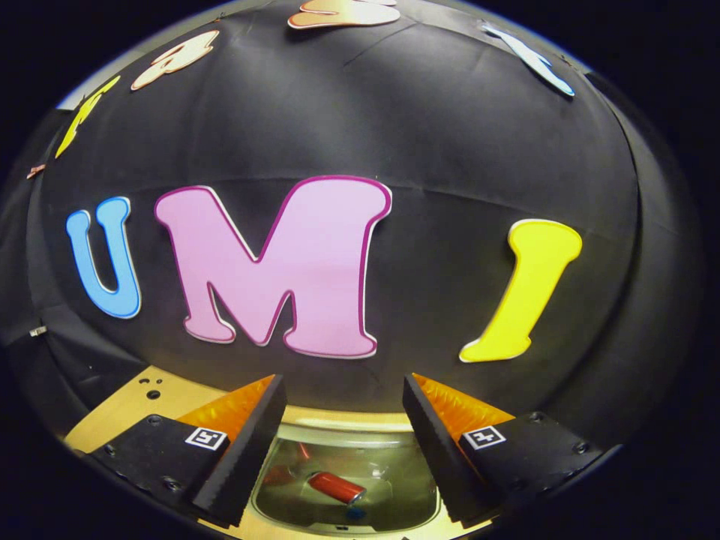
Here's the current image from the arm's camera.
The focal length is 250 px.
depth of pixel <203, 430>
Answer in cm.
Estimated at 5.6 cm.
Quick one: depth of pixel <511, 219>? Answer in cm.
26.6 cm from the camera.
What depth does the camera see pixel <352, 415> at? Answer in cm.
Roughly 47.5 cm.
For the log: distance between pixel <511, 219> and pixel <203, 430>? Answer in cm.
Roughly 36.2 cm.
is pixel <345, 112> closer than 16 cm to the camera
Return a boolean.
false
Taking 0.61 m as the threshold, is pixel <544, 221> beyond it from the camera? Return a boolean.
false
